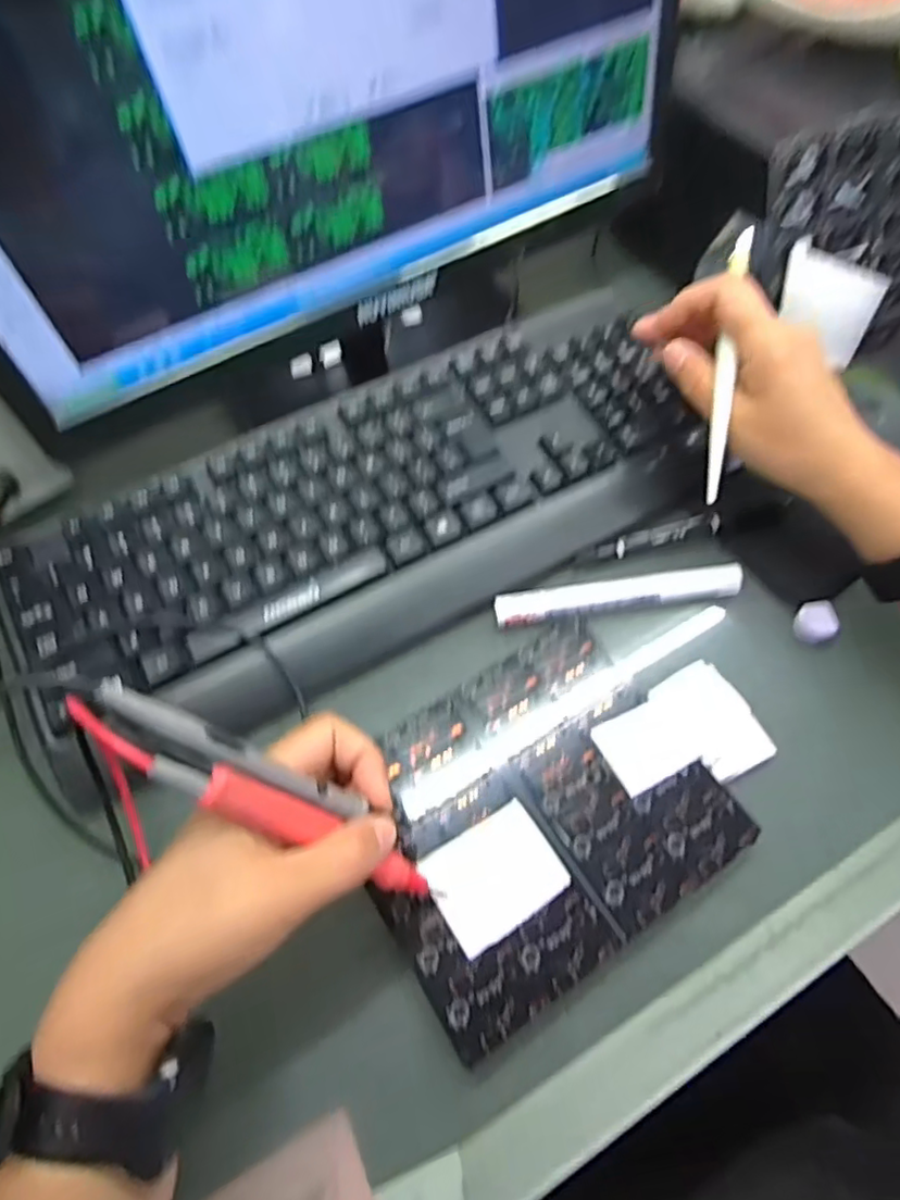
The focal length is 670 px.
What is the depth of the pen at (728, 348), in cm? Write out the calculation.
Edges: (742, 231), (708, 505)
True size across the view ≈ 14.6 cm
Size in pixels = √((742 − 708)² + (505 − 231)²) = 276 px
Depth = focal length × true size / size in pixels = 670 × 14.6 / 276 = 35.4 cm
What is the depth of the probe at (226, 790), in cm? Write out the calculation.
Edges: (71, 718), (428, 882)
True size across the view ≈ 14.9 cm
Size in pixels = √((428 − 71)² + (882 − 718)²) = 393 px
Depth = focal length × true size / size in pixels = 670 × 14.9 / 393 = 25.4 cm
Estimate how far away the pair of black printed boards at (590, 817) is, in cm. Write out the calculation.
Edges: (434, 1012), (726, 782)
True size across the view ≈ 18.0 cm
Size in pixels = √((726 − 434)² + (1012 − 782)²) = 372 px
Depth = focal length × true size / size in pixels = 670 × 18.0 / 372 = 32.4 cm
